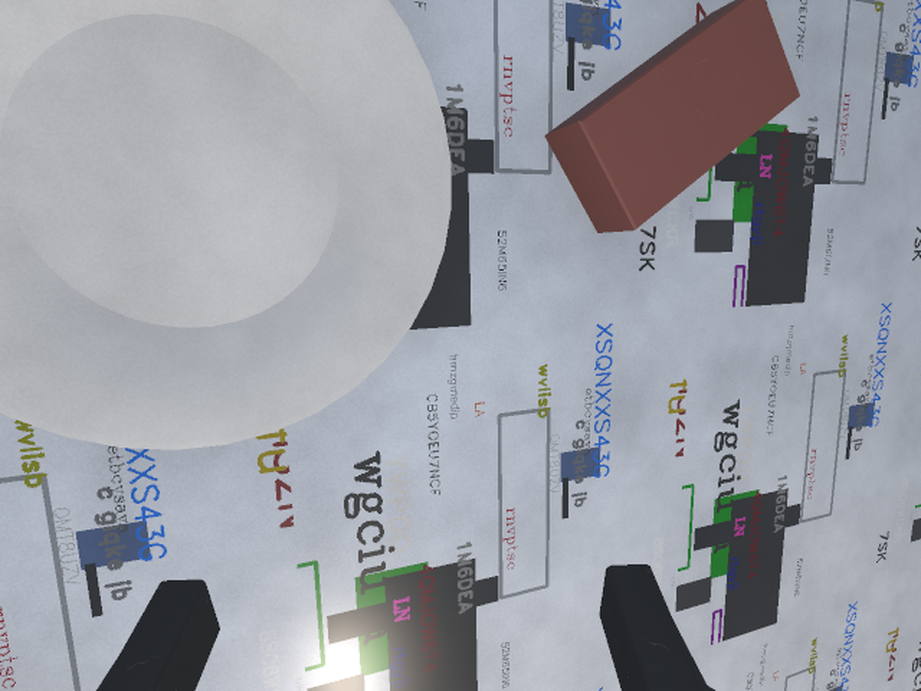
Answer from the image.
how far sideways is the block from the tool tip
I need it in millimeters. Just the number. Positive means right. +93
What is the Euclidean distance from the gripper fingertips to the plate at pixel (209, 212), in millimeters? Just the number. 129
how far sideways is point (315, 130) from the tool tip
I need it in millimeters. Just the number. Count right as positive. -33
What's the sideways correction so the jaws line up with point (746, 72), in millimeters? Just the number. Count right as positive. +123
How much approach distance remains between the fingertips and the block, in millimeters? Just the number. 131
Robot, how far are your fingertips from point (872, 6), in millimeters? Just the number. 326
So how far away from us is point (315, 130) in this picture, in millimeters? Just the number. 175
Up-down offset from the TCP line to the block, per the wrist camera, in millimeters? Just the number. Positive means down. -87
